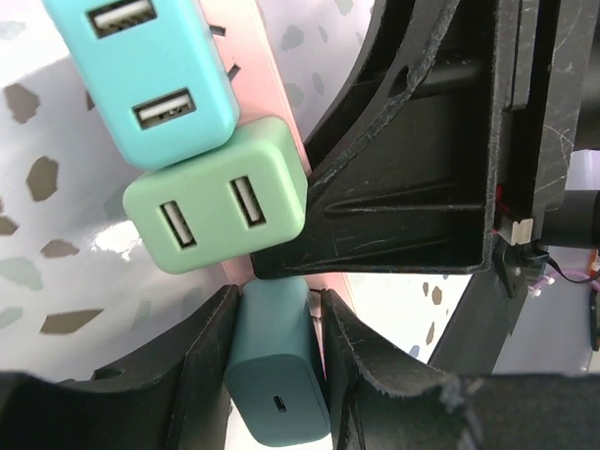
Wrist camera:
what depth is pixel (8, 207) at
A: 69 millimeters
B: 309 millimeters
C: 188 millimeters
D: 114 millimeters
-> D
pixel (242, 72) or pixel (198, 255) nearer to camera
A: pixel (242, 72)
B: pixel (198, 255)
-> B
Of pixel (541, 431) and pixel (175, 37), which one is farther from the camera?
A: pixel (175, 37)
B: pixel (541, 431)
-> A
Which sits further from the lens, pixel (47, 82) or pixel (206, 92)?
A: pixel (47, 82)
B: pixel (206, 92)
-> A
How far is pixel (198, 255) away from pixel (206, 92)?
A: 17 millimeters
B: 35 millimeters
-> B
